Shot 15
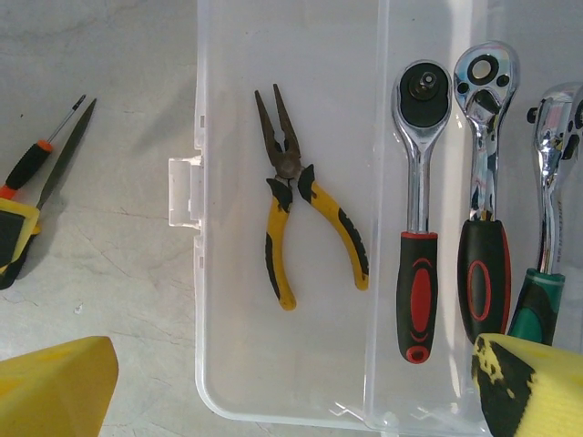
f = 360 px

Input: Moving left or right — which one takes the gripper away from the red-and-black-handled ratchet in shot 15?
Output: left
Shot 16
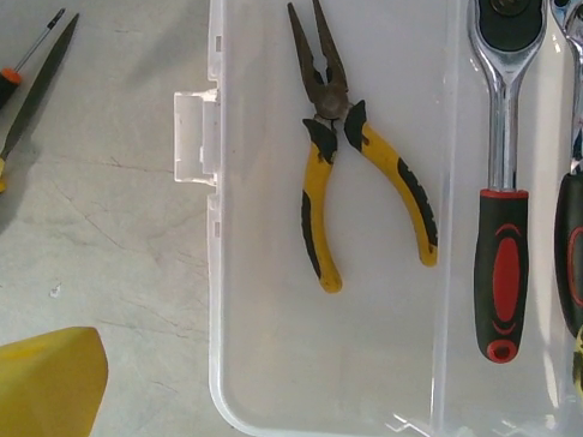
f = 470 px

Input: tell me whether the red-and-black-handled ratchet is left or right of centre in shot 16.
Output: right
